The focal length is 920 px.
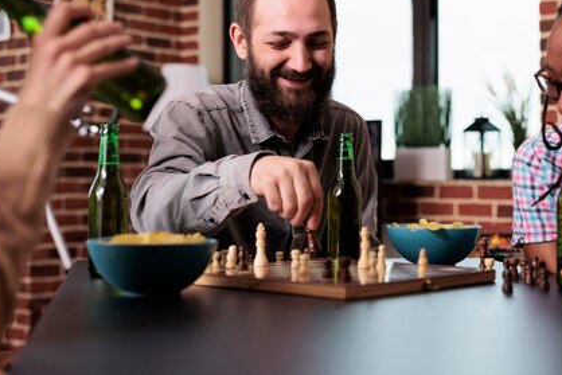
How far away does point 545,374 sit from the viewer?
2.58ft

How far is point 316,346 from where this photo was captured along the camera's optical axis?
35.8 inches

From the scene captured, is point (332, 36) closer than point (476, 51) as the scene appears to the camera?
Yes

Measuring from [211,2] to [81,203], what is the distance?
1.35 metres

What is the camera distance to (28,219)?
68 cm

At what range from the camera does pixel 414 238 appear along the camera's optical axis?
1.63 meters

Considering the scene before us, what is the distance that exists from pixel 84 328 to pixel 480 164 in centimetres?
314

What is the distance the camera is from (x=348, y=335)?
0.97 m

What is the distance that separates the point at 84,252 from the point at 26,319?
41cm

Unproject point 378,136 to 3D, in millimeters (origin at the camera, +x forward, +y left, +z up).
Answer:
(3968, -422, 221)

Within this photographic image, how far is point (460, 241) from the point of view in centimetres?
162

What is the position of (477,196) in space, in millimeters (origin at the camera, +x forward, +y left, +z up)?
(3925, -844, -41)

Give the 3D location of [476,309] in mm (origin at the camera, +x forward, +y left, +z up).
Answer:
(1157, -246, -154)

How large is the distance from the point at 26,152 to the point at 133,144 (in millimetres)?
4171

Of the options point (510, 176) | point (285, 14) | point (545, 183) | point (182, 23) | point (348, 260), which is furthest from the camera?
point (182, 23)

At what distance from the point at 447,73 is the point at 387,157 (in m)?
0.49

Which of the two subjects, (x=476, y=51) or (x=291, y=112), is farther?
(x=476, y=51)

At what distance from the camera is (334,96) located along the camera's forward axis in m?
4.59

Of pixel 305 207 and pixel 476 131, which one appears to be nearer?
pixel 305 207

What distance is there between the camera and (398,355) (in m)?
0.87

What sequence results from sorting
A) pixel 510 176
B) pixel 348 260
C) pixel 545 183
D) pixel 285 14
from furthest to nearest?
pixel 510 176 → pixel 285 14 → pixel 545 183 → pixel 348 260

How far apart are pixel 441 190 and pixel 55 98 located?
3440mm

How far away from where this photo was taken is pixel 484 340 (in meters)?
0.95
